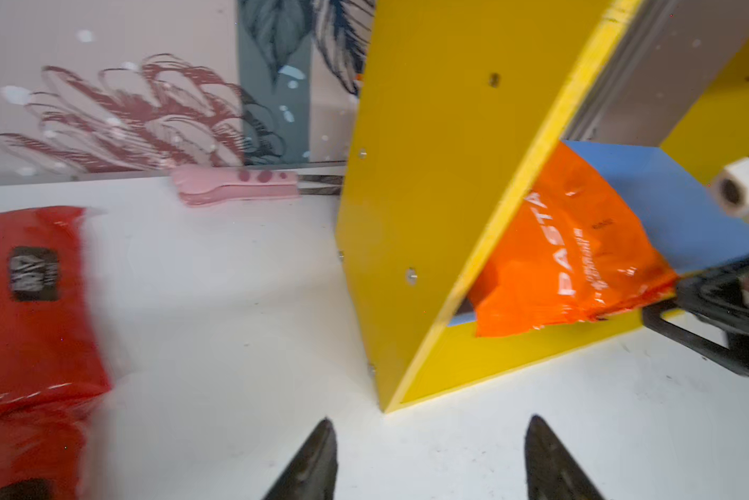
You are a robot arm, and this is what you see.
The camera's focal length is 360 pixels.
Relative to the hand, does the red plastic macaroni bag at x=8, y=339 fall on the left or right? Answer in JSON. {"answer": "left"}
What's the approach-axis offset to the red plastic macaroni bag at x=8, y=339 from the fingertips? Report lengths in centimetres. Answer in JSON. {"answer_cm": 12.0}
